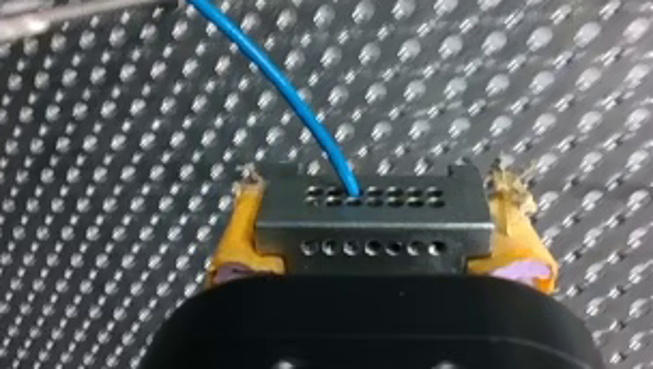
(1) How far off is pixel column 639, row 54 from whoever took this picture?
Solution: 275 mm
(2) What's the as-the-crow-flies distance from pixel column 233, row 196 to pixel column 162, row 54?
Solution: 86 mm
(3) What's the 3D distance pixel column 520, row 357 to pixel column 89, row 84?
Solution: 350 mm
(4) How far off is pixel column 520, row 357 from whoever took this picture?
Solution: 75 mm
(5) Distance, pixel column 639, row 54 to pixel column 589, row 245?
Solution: 94 mm
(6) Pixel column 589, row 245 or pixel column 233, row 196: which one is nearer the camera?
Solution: pixel column 589, row 245
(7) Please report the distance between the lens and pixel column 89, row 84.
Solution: 378 mm
